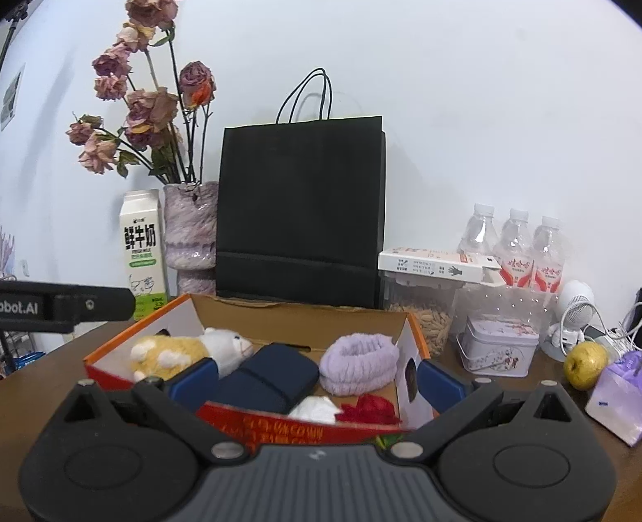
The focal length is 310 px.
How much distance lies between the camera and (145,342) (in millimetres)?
271

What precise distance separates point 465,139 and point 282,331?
41.8 cm

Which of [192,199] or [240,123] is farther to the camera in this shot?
[240,123]

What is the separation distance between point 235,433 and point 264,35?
0.653 meters

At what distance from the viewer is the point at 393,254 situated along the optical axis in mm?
377

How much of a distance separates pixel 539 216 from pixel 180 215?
59.3cm

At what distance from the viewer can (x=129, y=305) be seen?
150 mm

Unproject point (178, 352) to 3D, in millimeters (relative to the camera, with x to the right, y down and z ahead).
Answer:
(-132, 82, 252)

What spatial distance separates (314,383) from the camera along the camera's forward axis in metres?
0.303

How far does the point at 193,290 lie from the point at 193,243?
87 mm

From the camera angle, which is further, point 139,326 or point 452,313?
point 452,313

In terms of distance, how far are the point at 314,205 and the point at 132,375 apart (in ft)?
1.024

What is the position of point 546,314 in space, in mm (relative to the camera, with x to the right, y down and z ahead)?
(370, 78, 396)

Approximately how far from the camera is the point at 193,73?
34.5 cm

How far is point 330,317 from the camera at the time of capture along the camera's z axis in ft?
1.329

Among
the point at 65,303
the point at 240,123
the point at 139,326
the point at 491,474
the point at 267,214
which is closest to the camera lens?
the point at 491,474

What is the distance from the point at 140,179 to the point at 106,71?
354 millimetres

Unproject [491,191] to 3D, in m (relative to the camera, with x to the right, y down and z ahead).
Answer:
(0.275, -0.118, 0.435)

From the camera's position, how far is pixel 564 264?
410mm

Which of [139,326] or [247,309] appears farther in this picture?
[247,309]

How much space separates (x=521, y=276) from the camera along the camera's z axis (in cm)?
39.4

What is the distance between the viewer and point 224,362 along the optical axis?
0.287 m

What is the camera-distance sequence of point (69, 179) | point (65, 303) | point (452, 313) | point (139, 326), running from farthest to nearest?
point (69, 179)
point (452, 313)
point (139, 326)
point (65, 303)
